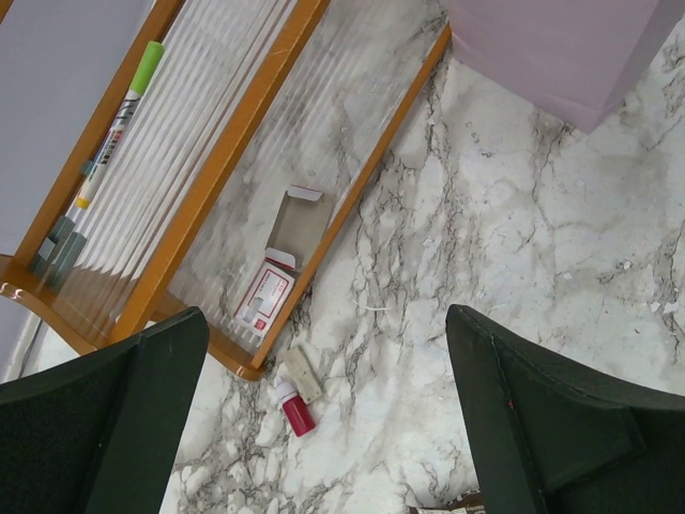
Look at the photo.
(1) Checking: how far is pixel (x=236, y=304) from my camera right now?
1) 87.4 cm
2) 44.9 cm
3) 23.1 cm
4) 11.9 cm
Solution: 2
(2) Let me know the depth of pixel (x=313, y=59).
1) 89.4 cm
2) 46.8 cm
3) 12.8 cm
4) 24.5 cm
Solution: 2
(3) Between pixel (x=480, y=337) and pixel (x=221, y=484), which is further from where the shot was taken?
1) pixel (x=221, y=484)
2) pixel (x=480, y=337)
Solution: 1
